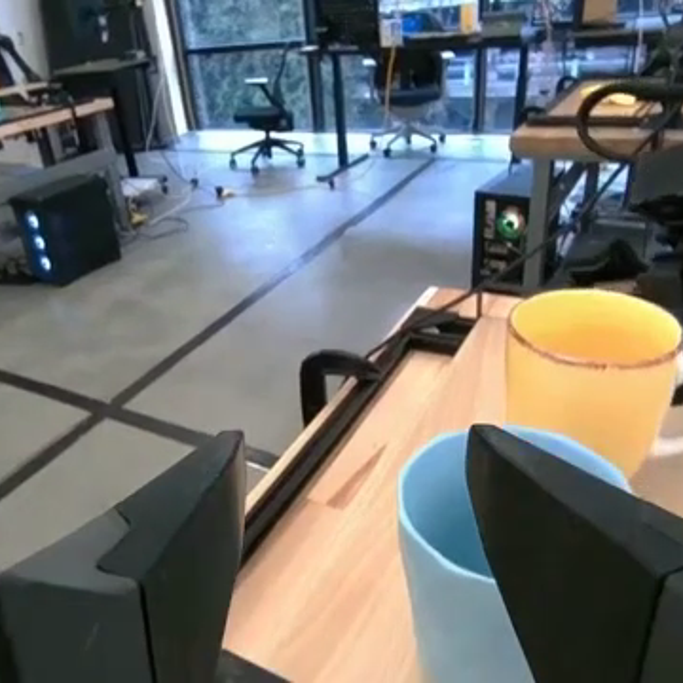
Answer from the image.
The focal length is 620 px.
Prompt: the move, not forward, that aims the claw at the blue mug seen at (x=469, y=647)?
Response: 2.1 inches to the right and 4.9 inches down

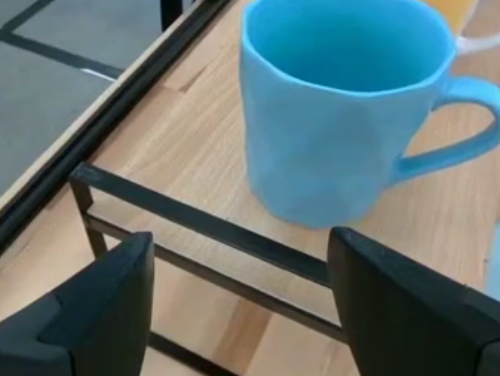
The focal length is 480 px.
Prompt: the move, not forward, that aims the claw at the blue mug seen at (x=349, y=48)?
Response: 2.5 inches to the right and 1.2 inches up

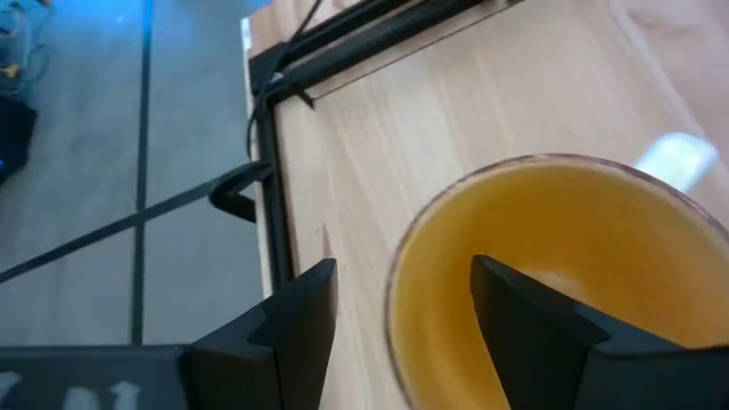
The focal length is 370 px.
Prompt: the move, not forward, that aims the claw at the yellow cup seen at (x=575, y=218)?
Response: 2.2 inches to the right and 0.5 inches up

